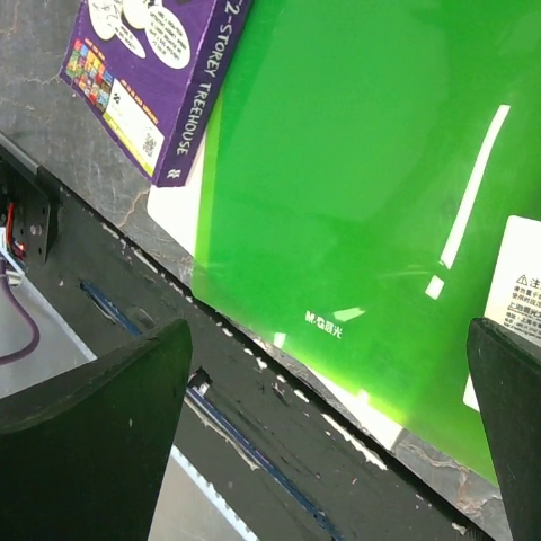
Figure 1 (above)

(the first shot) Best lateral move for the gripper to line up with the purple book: left.
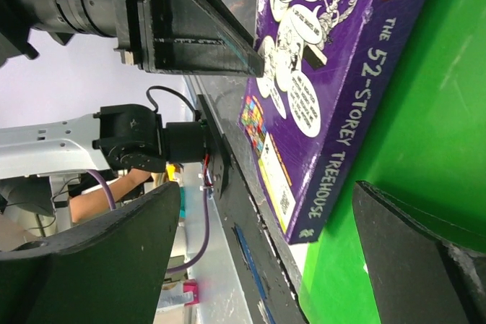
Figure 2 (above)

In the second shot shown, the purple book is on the right.
